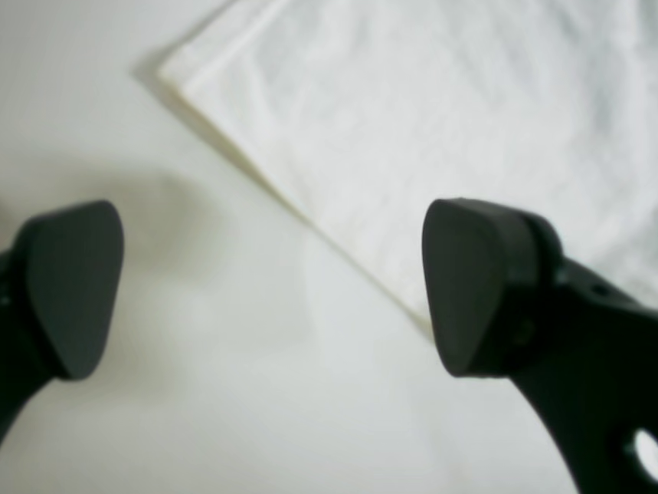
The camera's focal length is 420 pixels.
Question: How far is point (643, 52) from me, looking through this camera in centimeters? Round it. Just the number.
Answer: 24

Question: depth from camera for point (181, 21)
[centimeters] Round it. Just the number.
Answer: 21

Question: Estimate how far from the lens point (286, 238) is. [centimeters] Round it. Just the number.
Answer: 19

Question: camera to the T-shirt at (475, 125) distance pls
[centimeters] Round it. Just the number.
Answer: 22

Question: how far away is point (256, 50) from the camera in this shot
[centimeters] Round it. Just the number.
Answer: 20

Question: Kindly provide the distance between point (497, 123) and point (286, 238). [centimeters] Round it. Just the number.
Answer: 12

